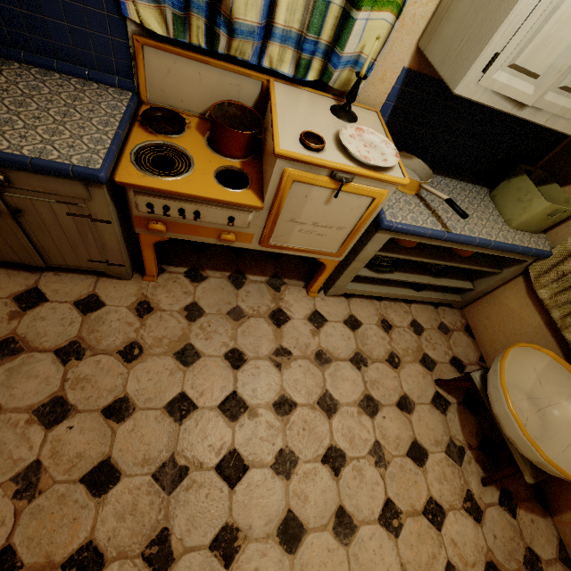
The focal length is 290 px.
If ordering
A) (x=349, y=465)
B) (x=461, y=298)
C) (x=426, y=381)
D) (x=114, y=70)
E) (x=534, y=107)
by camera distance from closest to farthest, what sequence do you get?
(x=534, y=107) < (x=114, y=70) < (x=349, y=465) < (x=426, y=381) < (x=461, y=298)

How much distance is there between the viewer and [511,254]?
1.83 meters

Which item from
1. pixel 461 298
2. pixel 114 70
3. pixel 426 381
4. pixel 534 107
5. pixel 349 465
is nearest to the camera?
pixel 534 107

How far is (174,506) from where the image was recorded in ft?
4.18

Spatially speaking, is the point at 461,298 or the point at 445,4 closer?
the point at 445,4

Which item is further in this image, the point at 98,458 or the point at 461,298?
the point at 461,298

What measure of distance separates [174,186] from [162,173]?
99 millimetres

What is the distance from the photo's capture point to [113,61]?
1.33 meters

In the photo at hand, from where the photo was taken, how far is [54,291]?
1.60 metres

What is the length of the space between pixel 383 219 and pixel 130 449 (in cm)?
166

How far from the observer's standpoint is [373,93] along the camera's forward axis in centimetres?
154

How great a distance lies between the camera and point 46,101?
121 centimetres

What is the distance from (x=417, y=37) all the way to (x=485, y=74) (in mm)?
494

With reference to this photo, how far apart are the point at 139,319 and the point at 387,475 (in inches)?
65.5

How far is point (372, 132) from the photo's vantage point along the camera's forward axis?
1.35m

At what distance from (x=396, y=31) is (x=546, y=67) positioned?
648 mm

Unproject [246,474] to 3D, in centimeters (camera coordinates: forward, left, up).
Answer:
(142, 19, -94)

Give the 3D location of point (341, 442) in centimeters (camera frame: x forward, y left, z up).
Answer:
(162, -32, -89)

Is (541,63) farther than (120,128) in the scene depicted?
No

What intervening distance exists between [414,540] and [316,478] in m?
0.59

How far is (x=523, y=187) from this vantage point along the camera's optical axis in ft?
5.78

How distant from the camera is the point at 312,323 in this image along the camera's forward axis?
198cm

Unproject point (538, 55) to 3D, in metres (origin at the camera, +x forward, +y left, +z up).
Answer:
(1.01, -0.89, 0.81)
